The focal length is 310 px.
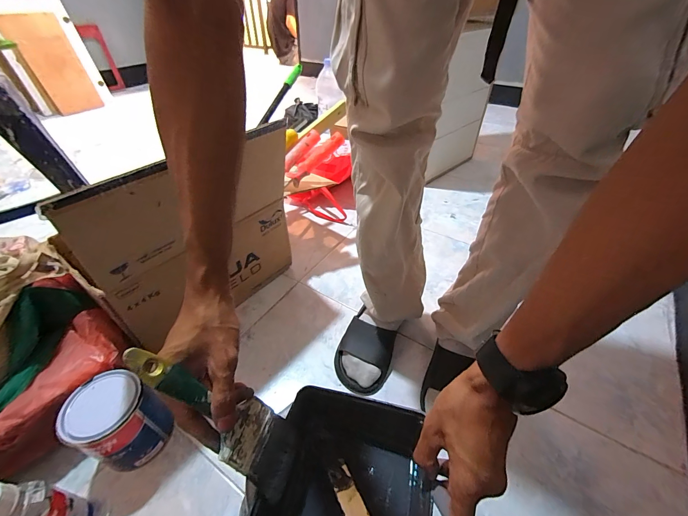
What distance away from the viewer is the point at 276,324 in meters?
0.705

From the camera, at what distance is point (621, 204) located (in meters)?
0.195

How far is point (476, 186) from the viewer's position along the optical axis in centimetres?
123.8

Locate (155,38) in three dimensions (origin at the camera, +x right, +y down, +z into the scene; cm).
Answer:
(-15.1, -17.5, 24.8)

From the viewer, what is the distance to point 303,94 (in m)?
2.120

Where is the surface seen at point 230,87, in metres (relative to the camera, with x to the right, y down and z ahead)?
(-0.101, -0.151, 0.274)

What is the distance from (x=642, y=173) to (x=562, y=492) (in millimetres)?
517

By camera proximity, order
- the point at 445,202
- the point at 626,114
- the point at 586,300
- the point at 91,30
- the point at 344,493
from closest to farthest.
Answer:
the point at 586,300 → the point at 626,114 → the point at 344,493 → the point at 445,202 → the point at 91,30

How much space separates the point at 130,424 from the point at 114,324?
0.188 metres

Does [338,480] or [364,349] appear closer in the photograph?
[338,480]

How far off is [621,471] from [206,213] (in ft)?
2.329

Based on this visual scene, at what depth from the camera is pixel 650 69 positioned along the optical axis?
0.270 meters

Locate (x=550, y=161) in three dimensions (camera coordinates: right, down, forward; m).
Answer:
(0.220, -0.104, 0.331)

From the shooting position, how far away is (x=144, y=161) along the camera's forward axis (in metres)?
2.096

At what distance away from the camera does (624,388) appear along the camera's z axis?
2.004 ft

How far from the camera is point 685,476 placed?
1.571ft

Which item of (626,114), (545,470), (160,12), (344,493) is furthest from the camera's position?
(545,470)

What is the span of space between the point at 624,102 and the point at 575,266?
188 millimetres

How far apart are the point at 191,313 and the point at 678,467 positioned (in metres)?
0.755

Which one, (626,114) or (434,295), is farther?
(434,295)

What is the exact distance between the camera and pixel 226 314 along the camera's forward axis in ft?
0.996

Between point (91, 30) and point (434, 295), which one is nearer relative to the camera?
point (434, 295)

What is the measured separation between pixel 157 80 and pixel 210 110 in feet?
0.148
